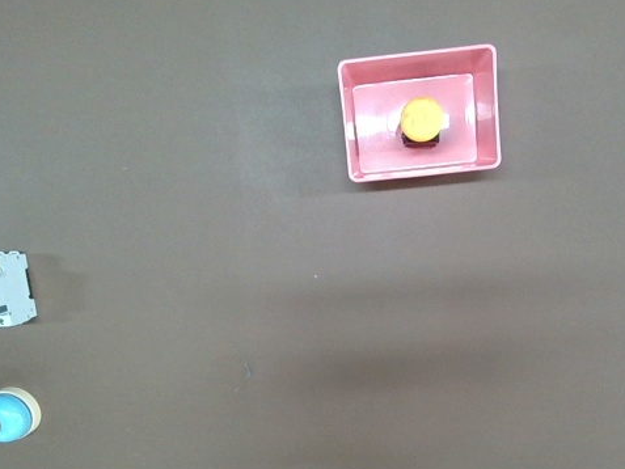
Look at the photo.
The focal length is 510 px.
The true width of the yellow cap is 1.5 inches.
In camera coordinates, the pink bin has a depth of 20.6 inches.
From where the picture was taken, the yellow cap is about 18.0 inches away.
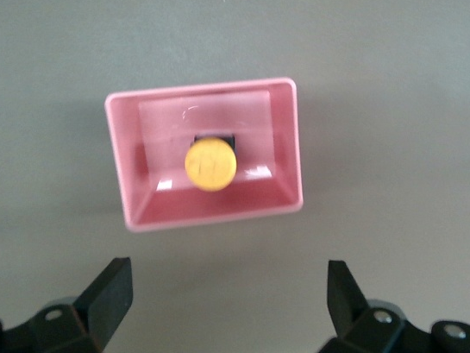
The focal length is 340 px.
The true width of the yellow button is 1.5 inches.
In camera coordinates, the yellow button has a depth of 9.8 inches.
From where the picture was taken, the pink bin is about 12.4 inches away.
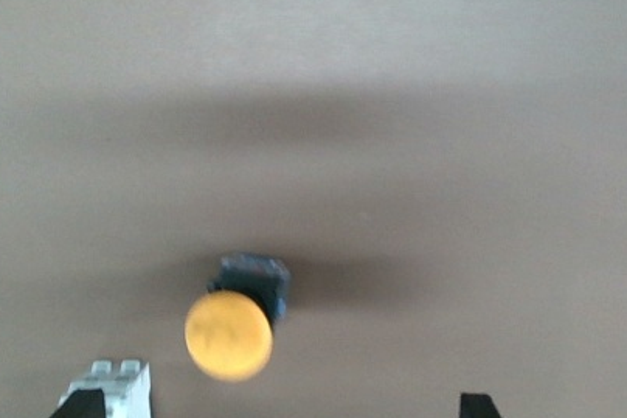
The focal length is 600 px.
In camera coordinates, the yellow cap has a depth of 10.5 inches.
